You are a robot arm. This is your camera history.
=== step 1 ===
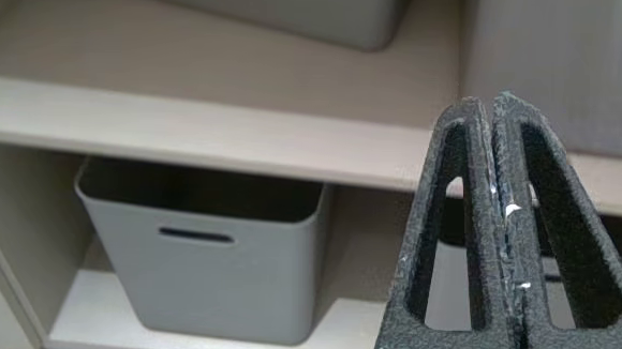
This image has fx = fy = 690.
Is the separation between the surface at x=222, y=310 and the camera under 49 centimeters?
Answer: No.
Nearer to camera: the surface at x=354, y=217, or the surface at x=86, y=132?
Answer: The surface at x=86, y=132 is in front.
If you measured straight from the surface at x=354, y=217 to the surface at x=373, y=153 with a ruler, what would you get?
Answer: Roughly 45.4 centimeters.
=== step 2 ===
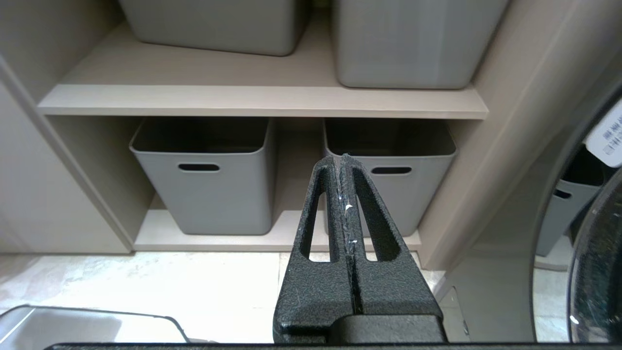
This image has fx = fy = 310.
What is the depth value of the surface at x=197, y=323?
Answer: About 68.3 centimeters from the camera.
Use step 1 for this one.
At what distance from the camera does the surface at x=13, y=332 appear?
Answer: The surface at x=13, y=332 sits about 93.5 centimeters away.
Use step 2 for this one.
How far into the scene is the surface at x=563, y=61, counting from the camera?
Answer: That's 37.4 centimeters.
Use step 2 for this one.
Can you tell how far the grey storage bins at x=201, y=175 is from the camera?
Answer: Approximately 61.6 centimeters.
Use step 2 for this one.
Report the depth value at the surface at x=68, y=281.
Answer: About 74.0 centimeters.
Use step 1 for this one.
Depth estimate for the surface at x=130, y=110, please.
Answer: Roughly 68.7 centimeters from the viewpoint.
